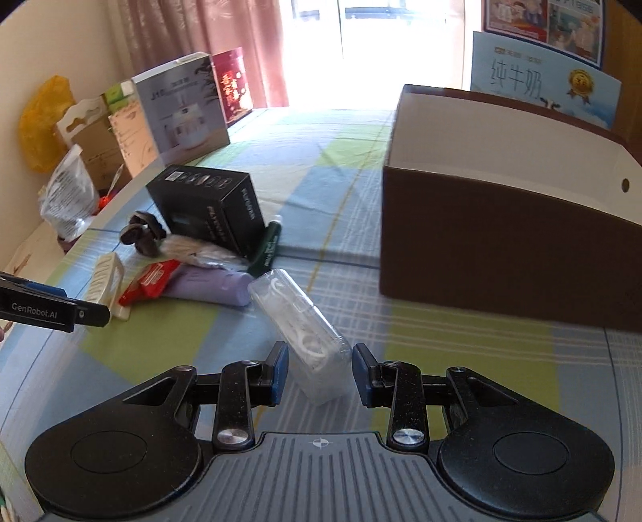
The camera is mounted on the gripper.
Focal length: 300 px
1. Which is closer: the milk carton at x=541, y=80, the open brown box at x=501, y=240?
I'd say the open brown box.
2. Which is closer: the point at x=194, y=33, the dark green tube at x=266, y=245?
I'd say the dark green tube at x=266, y=245.
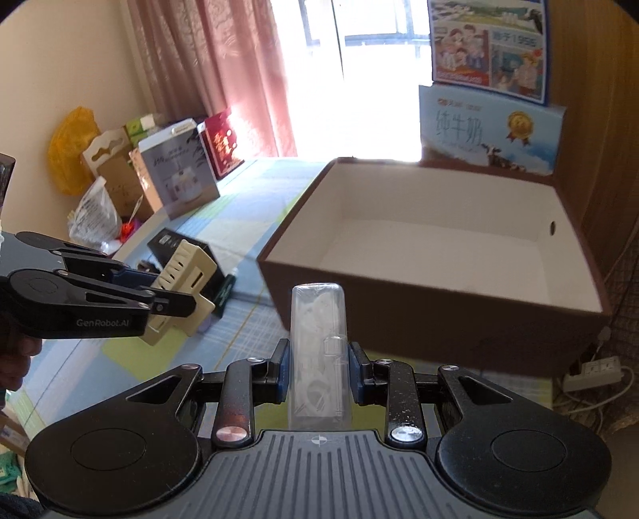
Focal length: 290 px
3. Which is closer: the point at x=429, y=324, the point at x=239, y=87?
I'd say the point at x=429, y=324.
4. Which is closer: the point at x=223, y=102, the point at x=297, y=22?
I'd say the point at x=297, y=22.
